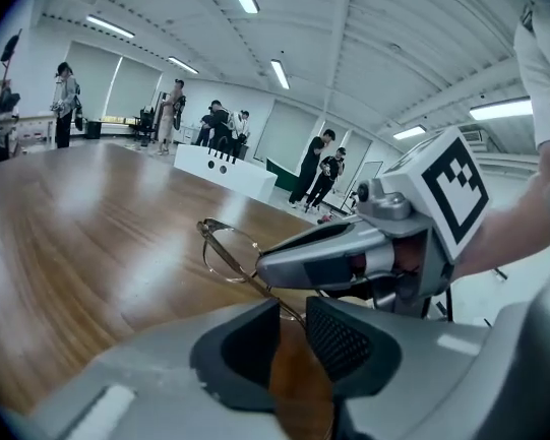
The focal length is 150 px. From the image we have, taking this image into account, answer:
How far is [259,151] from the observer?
4.31 m

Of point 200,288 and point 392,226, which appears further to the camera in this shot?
point 200,288

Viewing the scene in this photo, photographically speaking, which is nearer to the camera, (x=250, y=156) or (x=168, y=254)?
(x=168, y=254)

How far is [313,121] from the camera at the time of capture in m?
3.76

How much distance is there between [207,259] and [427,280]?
0.23 m

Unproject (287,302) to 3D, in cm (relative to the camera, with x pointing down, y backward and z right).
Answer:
(10.6, -18.4, 1.4)

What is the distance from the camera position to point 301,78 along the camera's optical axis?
2.63 m

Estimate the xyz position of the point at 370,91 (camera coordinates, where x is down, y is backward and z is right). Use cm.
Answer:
(-251.0, -212.8, 179.9)

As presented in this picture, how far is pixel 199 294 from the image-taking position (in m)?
0.15

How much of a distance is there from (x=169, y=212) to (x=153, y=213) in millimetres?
28

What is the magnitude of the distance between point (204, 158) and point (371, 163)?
11.049 feet

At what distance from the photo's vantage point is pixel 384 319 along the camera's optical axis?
61mm

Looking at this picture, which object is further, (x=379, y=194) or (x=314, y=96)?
(x=314, y=96)

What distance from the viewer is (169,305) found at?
0.12 meters

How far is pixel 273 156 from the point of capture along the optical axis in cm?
429.8

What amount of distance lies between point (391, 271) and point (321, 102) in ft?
15.06

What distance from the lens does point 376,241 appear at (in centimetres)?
8.6

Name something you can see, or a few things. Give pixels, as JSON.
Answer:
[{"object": "glasses", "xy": [226, 251]}]
